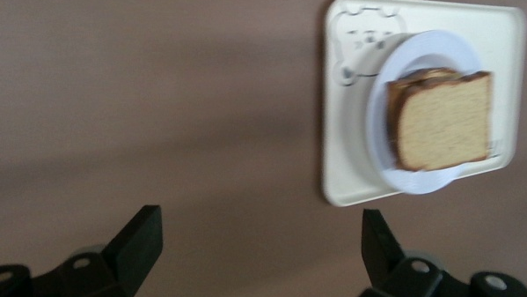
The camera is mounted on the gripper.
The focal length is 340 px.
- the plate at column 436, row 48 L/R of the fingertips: right
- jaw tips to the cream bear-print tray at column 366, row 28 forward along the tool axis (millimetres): 283
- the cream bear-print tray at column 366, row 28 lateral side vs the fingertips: right
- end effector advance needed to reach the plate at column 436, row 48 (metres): 0.303
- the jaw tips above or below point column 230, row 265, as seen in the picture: above
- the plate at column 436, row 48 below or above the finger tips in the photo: above
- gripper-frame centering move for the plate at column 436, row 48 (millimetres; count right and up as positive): (215, 103)
